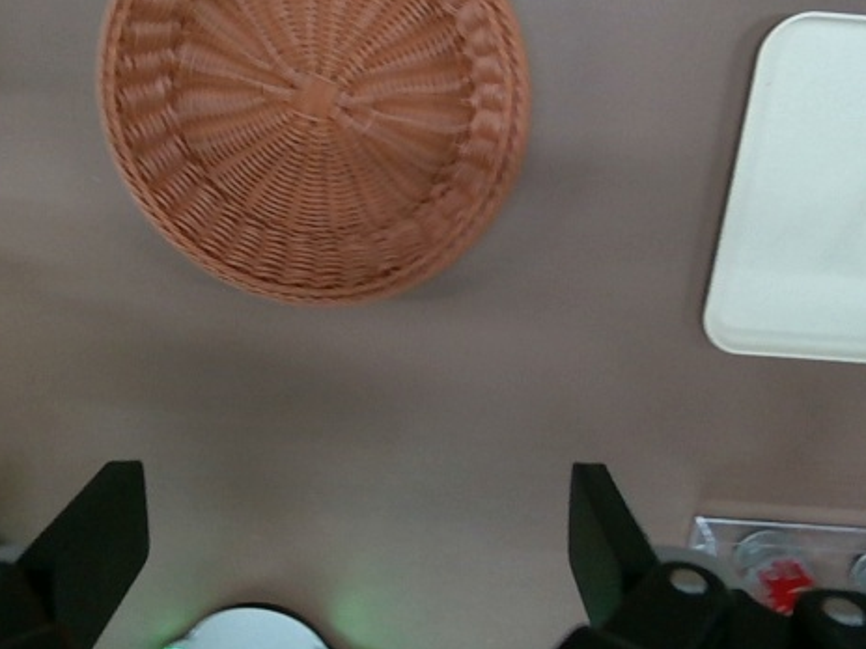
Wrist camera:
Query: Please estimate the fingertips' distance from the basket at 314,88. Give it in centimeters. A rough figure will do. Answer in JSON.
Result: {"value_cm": 41}
